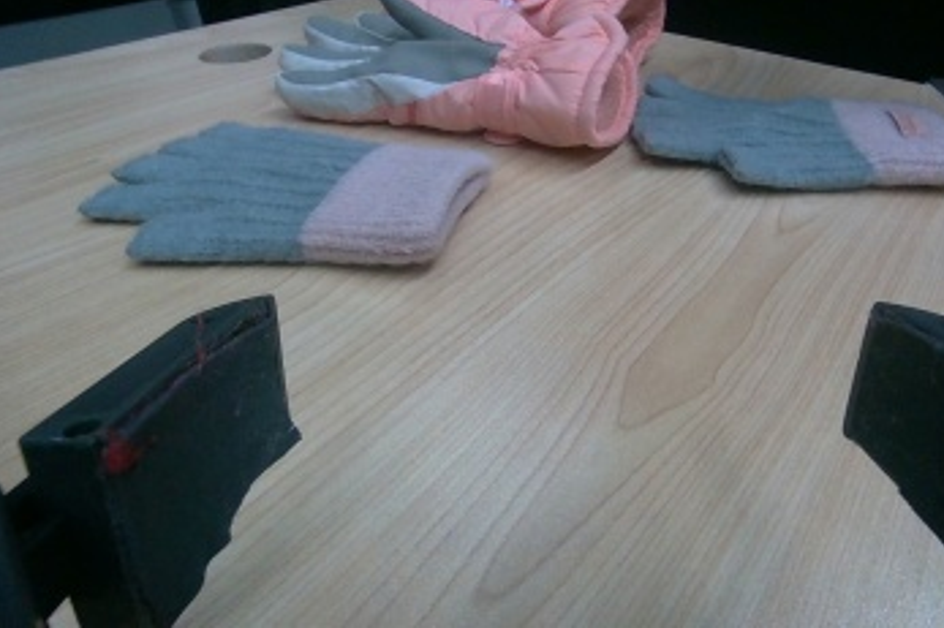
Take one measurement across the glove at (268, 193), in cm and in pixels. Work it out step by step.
True size ≈ 15.9 cm
Edge pixels: (96, 193), (477, 193)
Size in the image = 477 - 96 = 381 px
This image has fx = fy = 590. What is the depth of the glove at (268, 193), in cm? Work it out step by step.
Distance from the camera = focal length × true size / size in the image = 590 × 15.9 / 381 = 24.6 cm
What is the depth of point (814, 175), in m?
0.26
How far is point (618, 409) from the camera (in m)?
0.17
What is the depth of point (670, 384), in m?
0.17
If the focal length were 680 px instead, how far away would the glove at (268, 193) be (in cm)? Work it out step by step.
Distance from the camera = focal length × true size / size in the image = 680 × 15.9 / 381 = 28.4 cm
